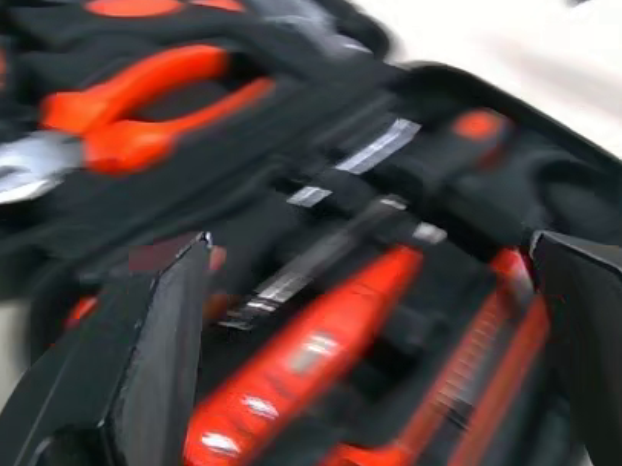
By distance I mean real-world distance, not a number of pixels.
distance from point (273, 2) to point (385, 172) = 12.5 cm
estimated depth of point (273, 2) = 30.7 cm
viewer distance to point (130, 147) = 20.4 cm
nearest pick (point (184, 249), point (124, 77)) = point (184, 249)
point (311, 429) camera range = 16.1 cm
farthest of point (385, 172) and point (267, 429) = point (385, 172)
